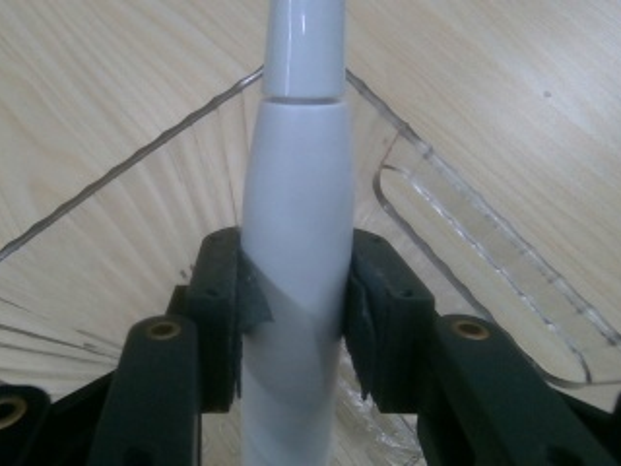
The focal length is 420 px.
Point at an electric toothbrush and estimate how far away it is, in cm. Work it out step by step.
Pixel: (297, 204)
Edge pixels: (241, 230), (351, 235)
Span in the image = sqrt((351 - 241)^2 + (235 - 230)^2) = 110 px
Real span: about 2.3 cm
Depth = focal length * real span / span in the image = 420 * 2.3 / 110 = 8.8 cm
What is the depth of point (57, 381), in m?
0.173
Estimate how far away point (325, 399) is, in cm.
9.7
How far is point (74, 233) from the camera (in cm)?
19.6
